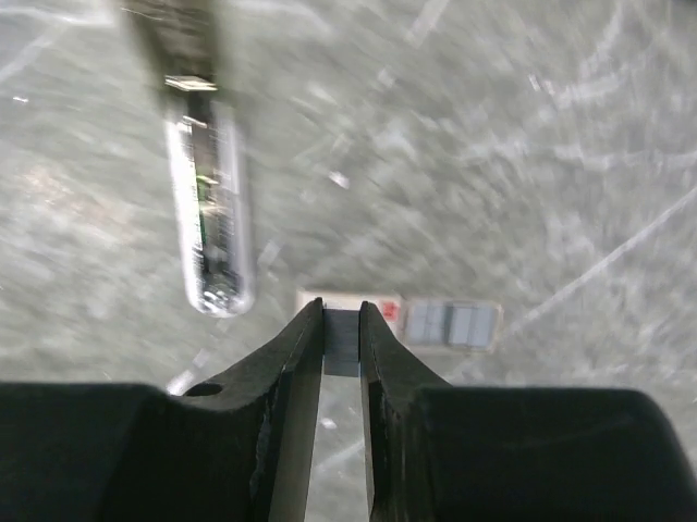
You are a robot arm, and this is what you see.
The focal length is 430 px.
**Can you tell me whether the point at (x=532, y=306) or the grey staple strip located at (x=341, y=348) is closer to the camera?**
grey staple strip located at (x=341, y=348)

**If I'm looking through this camera, how far away is the point at (x=32, y=213) (m)?**
0.192

**Let me know the depth of the point at (x=563, y=365). Use m.**
0.288

**The point at (x=41, y=337) is how far from the camera (m)?**
0.205

**Say which is nearer to the lens: the point at (x=347, y=469) or the point at (x=76, y=198).**
point at (x=76, y=198)

**From this vantage point, how far off is the point at (x=469, y=272) (m)?**
0.253

